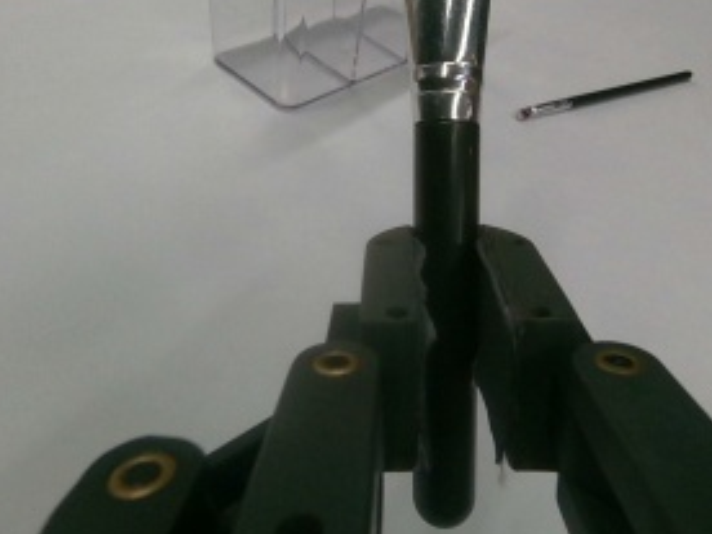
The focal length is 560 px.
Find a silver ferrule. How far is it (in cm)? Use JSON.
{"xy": [447, 34], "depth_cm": 8.3}
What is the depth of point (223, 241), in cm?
19.6
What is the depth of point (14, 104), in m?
0.227
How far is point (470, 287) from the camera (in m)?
0.086
